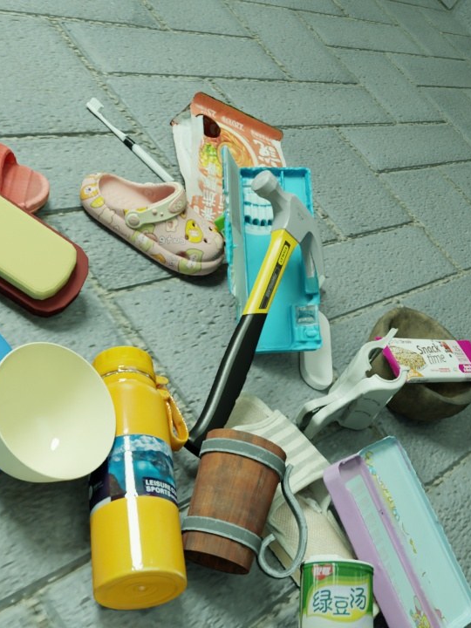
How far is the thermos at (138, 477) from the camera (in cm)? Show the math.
Edge pixels: (140, 348), (137, 610)
Real size across the line of sight ≈ 23.5 cm
Apparent size = √((140 − 137)² + (610 − 348)²) = 262 px
Focal length ≈ 800 px
Distance from the camera = focal length × real size ÷ apparent size = 800 × 23.5 ÷ 262 = 71.8 cm
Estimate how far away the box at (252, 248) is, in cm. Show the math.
Edge pixels: (265, 167), (279, 352)
Real size across the line of sight ≈ 22.0 cm
Apparent size = √((279 − 265)² + (352 − 167)²) = 186 px
Distance from the camera = focal length × real size ÷ apparent size = 800 × 22.0 ÷ 186 = 94.6 cm
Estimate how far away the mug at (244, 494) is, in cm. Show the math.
Edge pixels: (244, 431), (244, 574)
Real size across the line of sight ≈ 13.0 cm
Apparent size = 574 − 431 = 143 px
Distance from the camera = focal length × real size ÷ apparent size = 800 × 13.0 ÷ 143 = 72.7 cm
